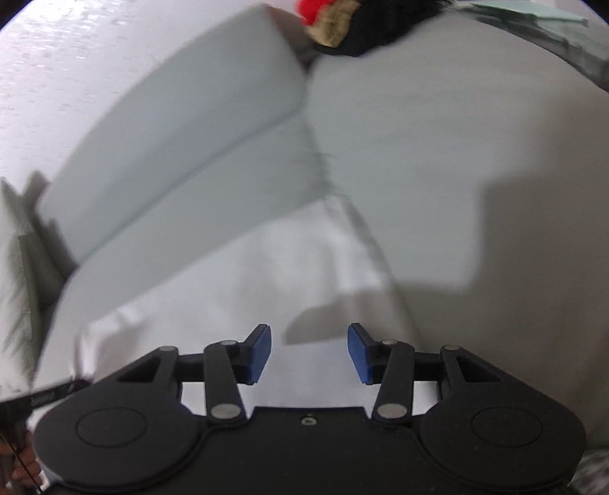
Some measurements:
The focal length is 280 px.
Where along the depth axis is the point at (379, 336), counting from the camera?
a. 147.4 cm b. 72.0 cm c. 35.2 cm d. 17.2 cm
d. 17.2 cm
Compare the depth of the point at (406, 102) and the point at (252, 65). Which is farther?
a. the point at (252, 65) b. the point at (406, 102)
a. the point at (252, 65)
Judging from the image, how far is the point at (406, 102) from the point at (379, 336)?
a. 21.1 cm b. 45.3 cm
a. 21.1 cm
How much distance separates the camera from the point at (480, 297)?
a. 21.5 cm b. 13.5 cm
b. 13.5 cm
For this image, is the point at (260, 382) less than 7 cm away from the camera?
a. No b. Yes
a. No
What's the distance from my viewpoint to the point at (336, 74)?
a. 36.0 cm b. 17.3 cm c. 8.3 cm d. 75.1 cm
a. 36.0 cm
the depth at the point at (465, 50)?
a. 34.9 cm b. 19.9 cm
b. 19.9 cm
